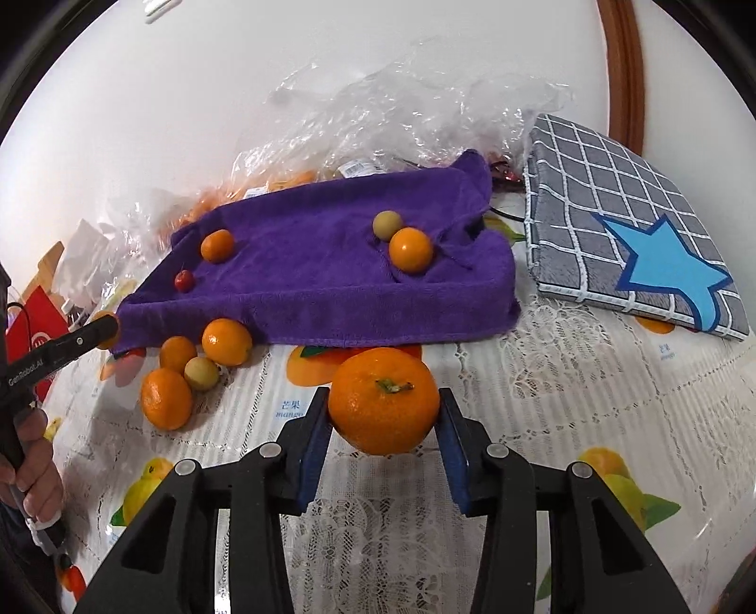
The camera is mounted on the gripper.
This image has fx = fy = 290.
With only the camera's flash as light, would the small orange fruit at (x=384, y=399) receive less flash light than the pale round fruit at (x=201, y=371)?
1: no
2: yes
1
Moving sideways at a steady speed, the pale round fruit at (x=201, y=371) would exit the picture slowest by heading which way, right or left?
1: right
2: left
1
